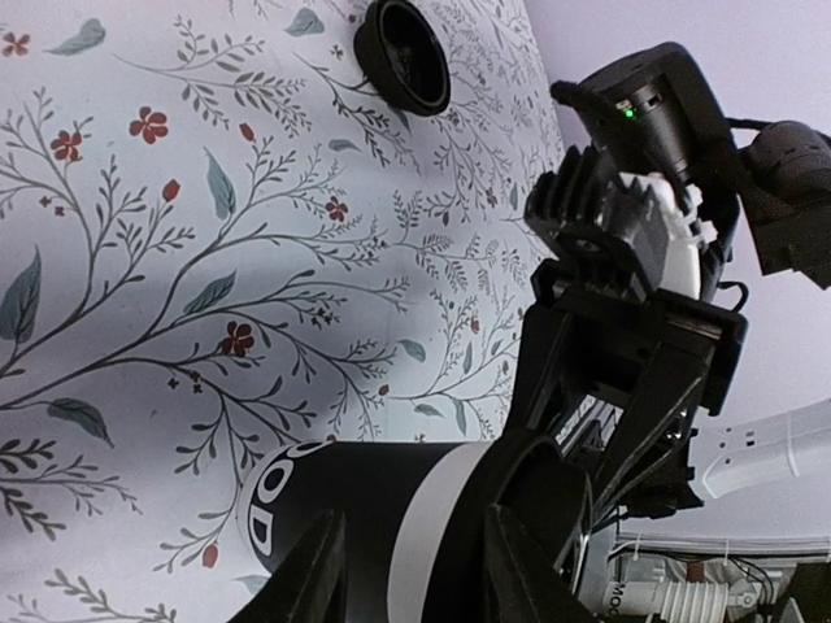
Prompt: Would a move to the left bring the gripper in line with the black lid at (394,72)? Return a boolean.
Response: True

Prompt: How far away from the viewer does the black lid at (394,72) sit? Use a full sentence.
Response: The black lid at (394,72) sits 231 mm from the camera.

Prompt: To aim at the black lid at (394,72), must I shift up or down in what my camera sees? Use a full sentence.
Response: Going by the hand-eye camera, the hand must shift toward the black lid at (394,72) up.

